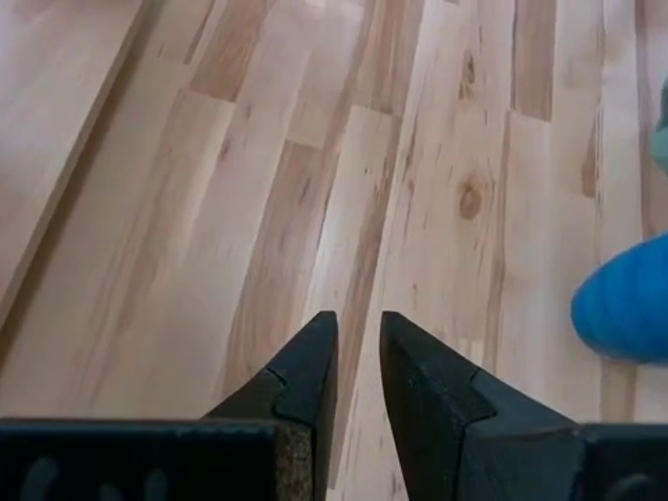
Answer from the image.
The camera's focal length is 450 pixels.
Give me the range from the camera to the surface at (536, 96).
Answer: 16.1 in
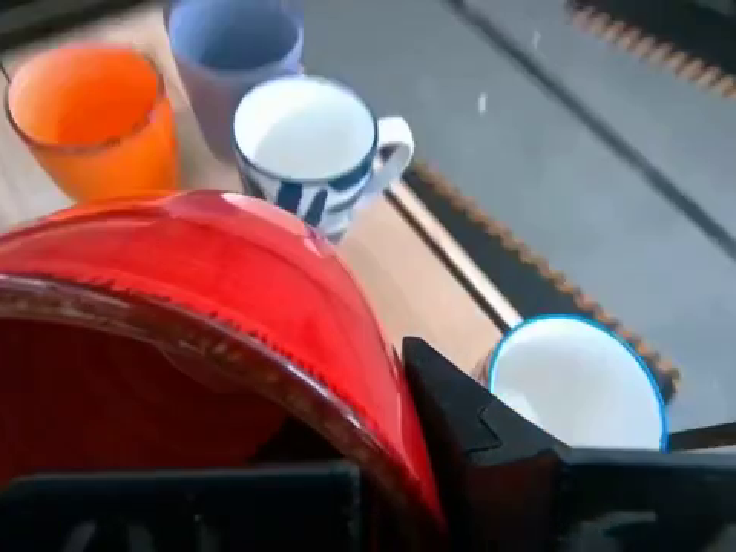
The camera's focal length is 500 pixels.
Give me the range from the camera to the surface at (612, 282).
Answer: 55.1 in
